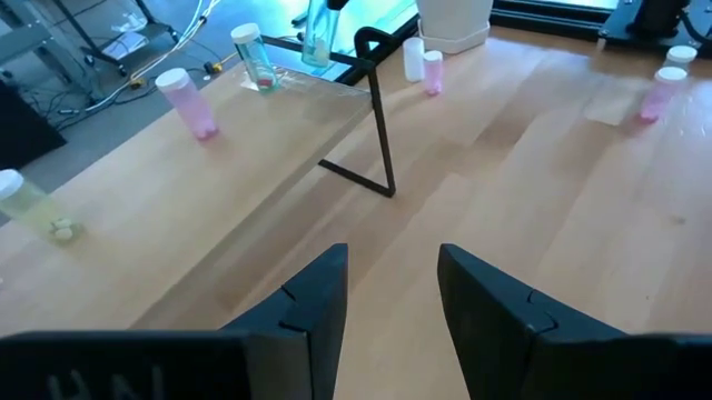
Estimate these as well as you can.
> Current distance from fingertips to the bottle @ column 174, row 82?
28.2 centimeters
> For a student exercise: find the displacement, in the gripper frame, from the fingertips to the white cap @ column 246, row 32.
left by 11.7 centimeters, up by 9.2 centimeters, forward by 27.3 centimeters
